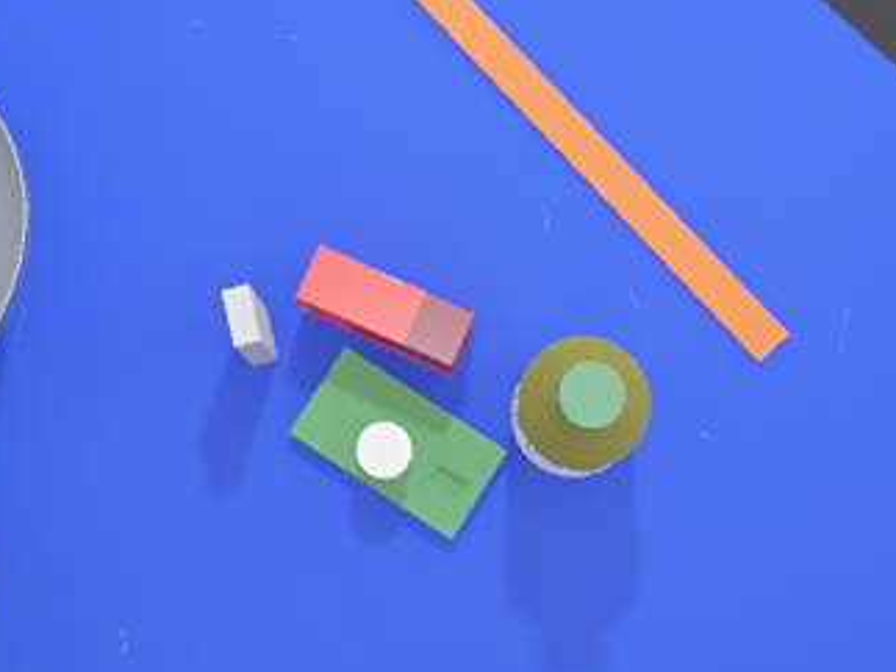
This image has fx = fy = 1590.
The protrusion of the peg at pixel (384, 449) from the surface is 2.9 centimeters.
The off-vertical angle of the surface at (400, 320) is 90°.
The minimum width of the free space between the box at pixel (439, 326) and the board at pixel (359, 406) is 0.9 centimeters.
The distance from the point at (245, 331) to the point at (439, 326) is 9.9 centimeters.
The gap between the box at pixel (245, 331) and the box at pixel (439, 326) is 1.9 centimeters.
